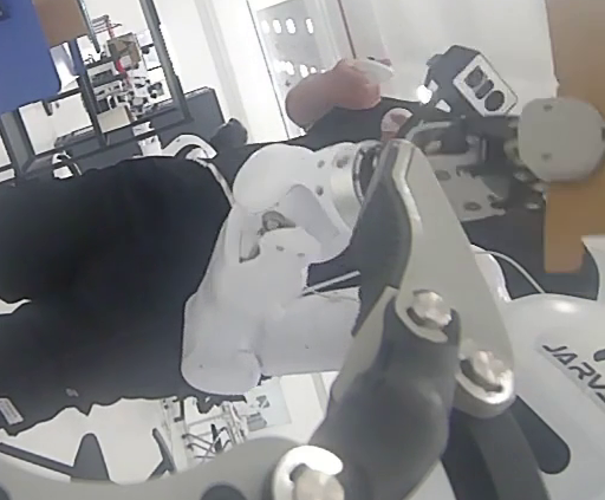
the surface at (590, 486)-to-surface at (541, 364) depth gap: 3 inches.
the surface at (351, 19) distance from viewpoint: 288 inches.
depth at the surface at (219, 1): 270 inches.
the surface at (388, 432) depth (from camera): 3 inches.
the surface at (496, 389) observed depth: 4 inches.
distance camera to the surface at (599, 495): 16 inches.
